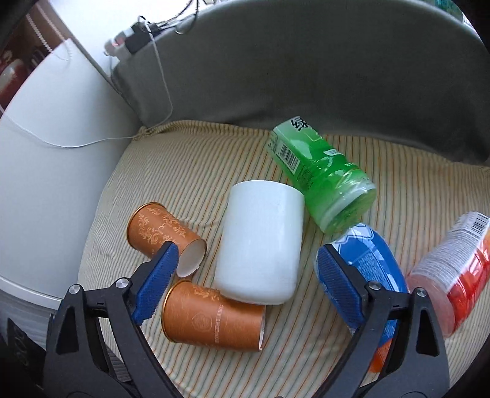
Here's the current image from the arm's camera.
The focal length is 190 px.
Looking at the white cup, how wide is it? No need to be exact. Tell me briefly.
Answer:
My estimate is 65 mm.
